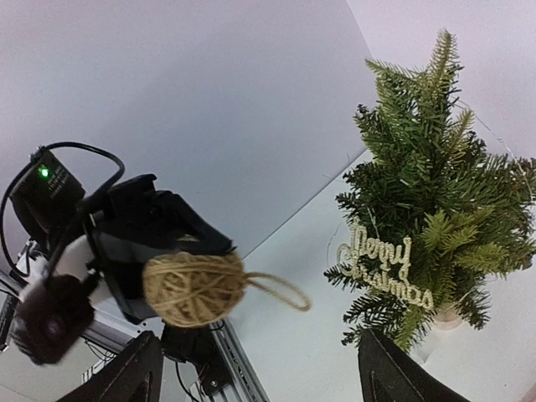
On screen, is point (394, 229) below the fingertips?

no

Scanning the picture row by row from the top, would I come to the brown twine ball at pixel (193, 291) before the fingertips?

yes

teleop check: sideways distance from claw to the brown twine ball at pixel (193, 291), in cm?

3 cm left

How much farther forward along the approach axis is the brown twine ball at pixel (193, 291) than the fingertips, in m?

0.04 m

